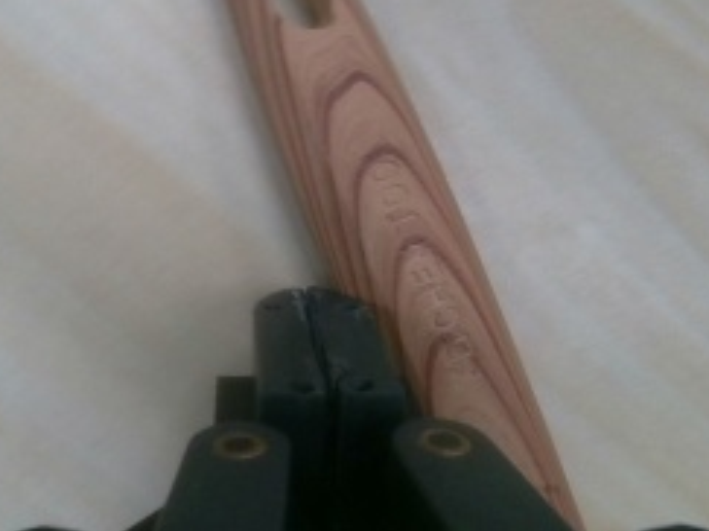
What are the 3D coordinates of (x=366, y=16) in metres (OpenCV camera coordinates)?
(0.002, -0.044, 0.116)

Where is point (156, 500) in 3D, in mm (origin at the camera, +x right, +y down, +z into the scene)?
(-37, 45, 114)

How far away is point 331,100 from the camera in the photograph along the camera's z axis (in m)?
0.111

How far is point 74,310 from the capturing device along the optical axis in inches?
4.34

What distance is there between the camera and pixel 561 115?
0.409 ft

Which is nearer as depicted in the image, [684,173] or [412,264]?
[412,264]

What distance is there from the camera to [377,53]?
11.5cm

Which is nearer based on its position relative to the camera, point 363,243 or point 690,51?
point 363,243

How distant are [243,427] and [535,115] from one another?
8.3 cm

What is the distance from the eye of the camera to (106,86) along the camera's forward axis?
110 mm

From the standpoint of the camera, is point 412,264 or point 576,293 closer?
point 412,264

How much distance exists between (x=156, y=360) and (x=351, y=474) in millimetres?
52

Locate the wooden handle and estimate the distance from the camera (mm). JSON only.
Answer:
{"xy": [389, 196], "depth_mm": 111}

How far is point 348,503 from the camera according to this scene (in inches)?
3.03

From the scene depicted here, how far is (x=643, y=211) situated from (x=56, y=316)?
0.110 meters

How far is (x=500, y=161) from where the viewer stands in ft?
0.404

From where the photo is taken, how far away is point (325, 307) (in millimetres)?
90

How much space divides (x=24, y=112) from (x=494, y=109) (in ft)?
0.280
